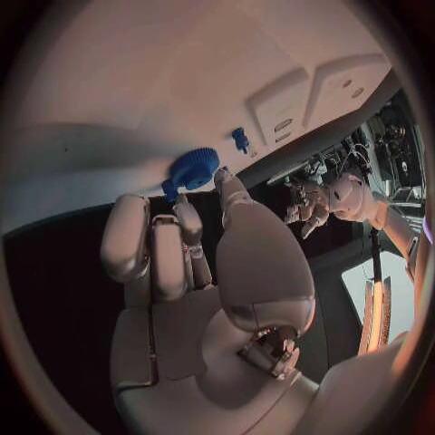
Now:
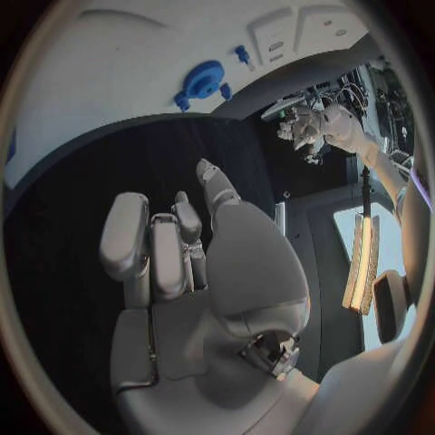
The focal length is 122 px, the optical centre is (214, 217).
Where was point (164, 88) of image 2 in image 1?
[146, 176]
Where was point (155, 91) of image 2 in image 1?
[135, 179]
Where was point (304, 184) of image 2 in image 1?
[310, 246]
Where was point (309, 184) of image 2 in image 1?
[315, 246]
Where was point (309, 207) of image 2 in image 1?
[316, 269]
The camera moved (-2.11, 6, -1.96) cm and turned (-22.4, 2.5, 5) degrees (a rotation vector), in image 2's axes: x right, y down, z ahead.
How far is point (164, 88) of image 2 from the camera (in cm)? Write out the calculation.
Match in image 1: (146, 176)
Lens distortion: too large to triangulate
Depth ≈ 11.4 cm
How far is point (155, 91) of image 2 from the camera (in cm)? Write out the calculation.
Match in image 1: (135, 179)
Lens distortion: too large to triangulate
Depth ≈ 10.9 cm
